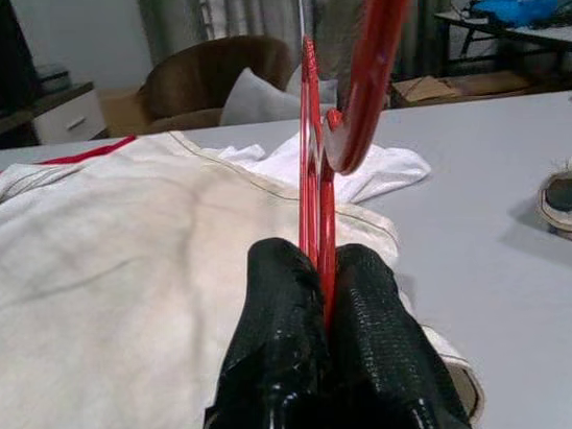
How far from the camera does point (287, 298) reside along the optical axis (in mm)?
67

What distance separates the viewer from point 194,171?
33.7cm

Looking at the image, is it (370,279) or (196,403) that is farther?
(196,403)

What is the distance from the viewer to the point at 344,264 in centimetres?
8.3

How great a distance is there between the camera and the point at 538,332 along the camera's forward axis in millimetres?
230

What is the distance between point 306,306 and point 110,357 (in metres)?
0.153

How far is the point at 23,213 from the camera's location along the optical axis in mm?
263

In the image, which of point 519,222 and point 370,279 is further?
point 519,222

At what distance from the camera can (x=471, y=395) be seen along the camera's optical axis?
17.4 cm

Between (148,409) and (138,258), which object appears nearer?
(148,409)

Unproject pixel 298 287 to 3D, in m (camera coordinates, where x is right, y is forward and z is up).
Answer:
(0.002, 0.069, -0.012)

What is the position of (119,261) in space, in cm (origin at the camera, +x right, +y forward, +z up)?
(-9.4, 24.0, -2.7)

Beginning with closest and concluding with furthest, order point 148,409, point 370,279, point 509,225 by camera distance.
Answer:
1. point 370,279
2. point 148,409
3. point 509,225

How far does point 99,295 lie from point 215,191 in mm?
129

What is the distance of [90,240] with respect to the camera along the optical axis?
0.251 meters

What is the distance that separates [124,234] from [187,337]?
90mm

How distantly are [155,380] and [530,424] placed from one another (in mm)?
163

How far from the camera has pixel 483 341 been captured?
0.749 ft

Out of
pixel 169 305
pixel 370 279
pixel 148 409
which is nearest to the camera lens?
pixel 370 279

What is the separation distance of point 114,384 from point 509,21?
4.769 ft

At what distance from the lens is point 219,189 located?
32.8cm

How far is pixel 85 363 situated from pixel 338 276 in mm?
150

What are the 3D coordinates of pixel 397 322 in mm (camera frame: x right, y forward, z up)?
(18, 67, -17)
